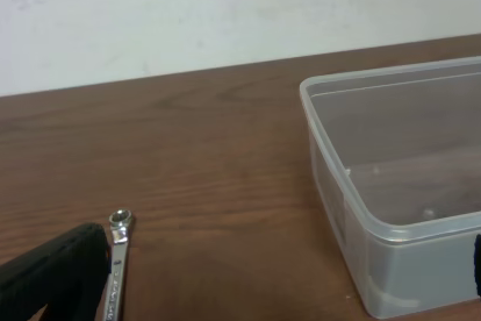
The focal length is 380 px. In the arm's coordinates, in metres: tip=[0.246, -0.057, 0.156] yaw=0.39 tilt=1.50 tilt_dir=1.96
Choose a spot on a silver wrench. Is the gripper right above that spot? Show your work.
Silver wrench: at (121, 218)
Where the gripper would land: below the image
Error right in the image ≈ -0.156 m
Error up in the image ≈ 0.175 m
Image right, in the arm's axes = (cos(yaw), sin(yaw)) = (cos(0.39), sin(0.39)) = (0.925, 0.380)
Image up, in the arm's axes = (-sin(yaw), cos(yaw)) = (-0.380, 0.925)
Move = error right × image right + error up × image up = -0.156 × (0.925, 0.380) + 0.175 × (-0.380, 0.925) = (-0.211, 0.103) m
Goal = tip + move = (0.246, -0.057) + (-0.211, 0.103) = (0.035, 0.046) m
Length of the move = √((-0.211)² + 0.103²) = 0.235 m
Lined up (within 0.02 m)? 0.235 ≥ 0.02, so no
